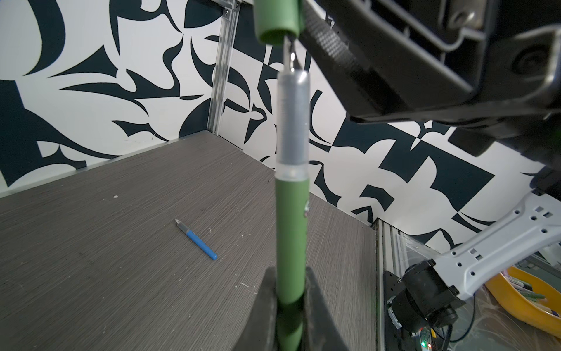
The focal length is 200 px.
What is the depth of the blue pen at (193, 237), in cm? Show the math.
Actual span ≈ 12.2 cm
Opposite edges: (175, 220), (216, 258)
Span in pixels = √((216 − 175)² + (258 − 220)²) = 56 px
Depth = focal length × actual span / span in pixels = 200 × 12.2 / 56 = 43.6 cm
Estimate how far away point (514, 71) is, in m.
0.061
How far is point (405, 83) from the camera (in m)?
0.074
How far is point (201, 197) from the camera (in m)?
0.505
